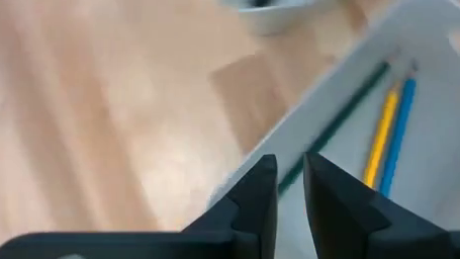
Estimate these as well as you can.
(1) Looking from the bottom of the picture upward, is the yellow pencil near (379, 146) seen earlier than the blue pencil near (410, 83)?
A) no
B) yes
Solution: B
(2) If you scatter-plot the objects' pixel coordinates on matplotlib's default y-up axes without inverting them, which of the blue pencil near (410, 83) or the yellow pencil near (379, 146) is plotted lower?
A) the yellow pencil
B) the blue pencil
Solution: B
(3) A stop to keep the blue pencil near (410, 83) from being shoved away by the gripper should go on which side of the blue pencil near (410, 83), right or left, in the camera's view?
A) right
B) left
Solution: A
